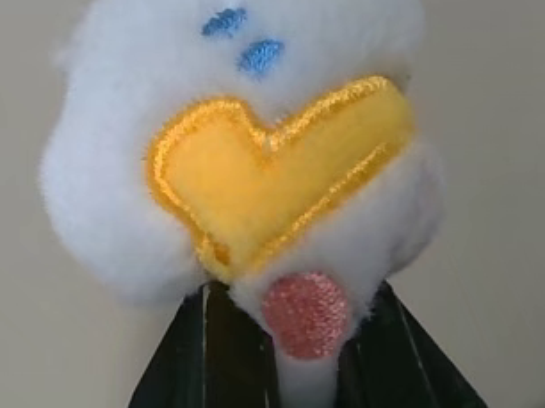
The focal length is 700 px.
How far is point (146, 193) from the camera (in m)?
0.08
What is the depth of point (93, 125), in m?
0.08
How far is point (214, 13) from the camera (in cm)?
7.7
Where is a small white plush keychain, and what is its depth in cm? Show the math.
Position in the image: (237, 143)
Endpoints: (65, 107), (407, 263)
Apparent span = sqrt((407 - 65)^2 + (263 - 107)^2) = 376 px
True span ≈ 4.2 cm
Depth = focal length * true span / apparent span = 700 * 4.2 / 376 = 7.8 cm
